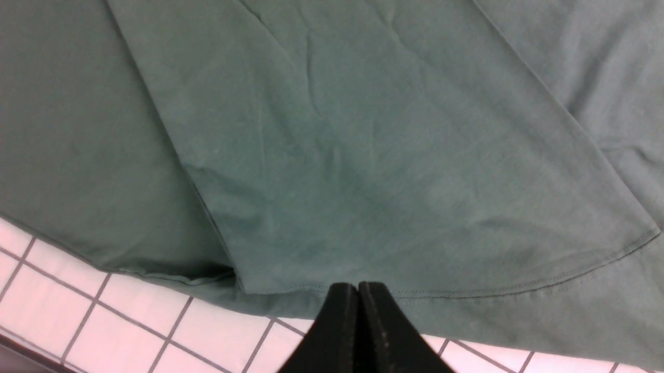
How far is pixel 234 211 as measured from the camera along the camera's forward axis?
26.7 cm

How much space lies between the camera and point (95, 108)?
0.898 ft

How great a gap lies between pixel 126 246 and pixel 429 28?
0.711 ft

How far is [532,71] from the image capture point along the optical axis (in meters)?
0.276

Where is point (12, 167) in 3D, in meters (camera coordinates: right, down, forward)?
(-0.191, -0.016, 0.274)

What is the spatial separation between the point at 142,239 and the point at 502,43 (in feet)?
0.782

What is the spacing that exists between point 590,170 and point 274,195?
187 millimetres

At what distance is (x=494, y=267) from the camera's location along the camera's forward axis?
10.94 inches

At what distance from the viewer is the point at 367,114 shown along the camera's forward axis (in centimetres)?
27.5

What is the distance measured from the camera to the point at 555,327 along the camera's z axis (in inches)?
10.98

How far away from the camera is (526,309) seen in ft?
0.915

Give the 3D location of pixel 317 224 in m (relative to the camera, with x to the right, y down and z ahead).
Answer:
(-0.014, 0.017, 0.275)

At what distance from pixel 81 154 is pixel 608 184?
0.309 meters

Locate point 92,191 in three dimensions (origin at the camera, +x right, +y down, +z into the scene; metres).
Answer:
(-0.145, -0.002, 0.274)

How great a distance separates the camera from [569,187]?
10.96 inches

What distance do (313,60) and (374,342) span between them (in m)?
0.216

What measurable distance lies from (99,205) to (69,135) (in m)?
0.044

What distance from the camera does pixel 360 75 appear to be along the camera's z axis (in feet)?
0.900
